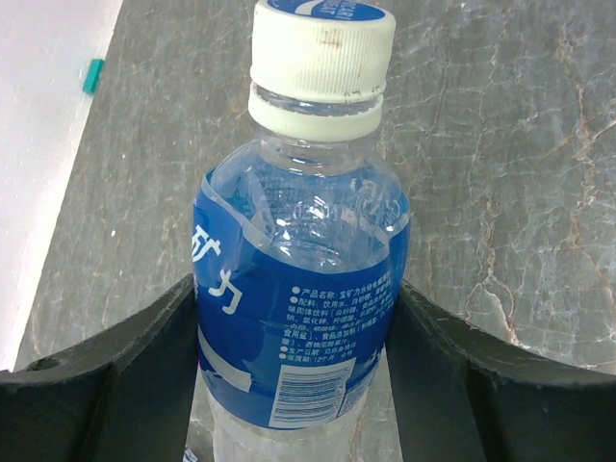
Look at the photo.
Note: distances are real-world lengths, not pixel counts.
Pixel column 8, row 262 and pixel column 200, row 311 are 59.1 centimetres apart.
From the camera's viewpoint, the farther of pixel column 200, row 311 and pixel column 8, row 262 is pixel column 8, row 262.
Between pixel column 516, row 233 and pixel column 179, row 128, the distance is 35.9 centimetres.
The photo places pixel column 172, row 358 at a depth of 10.1 centimetres.
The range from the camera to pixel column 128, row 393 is 7.5 centimetres.
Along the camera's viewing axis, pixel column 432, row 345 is 9.2 centimetres out.
